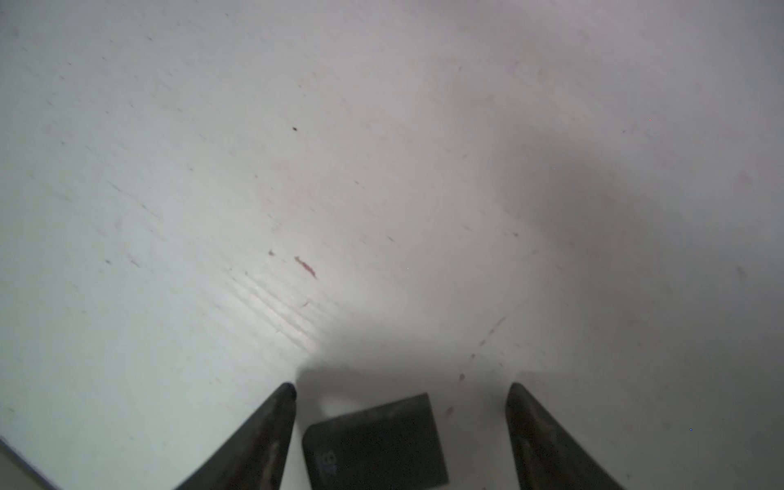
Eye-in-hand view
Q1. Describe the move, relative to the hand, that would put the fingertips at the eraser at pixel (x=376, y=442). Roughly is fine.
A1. 1 cm to the left / 1 cm down / 1 cm back.

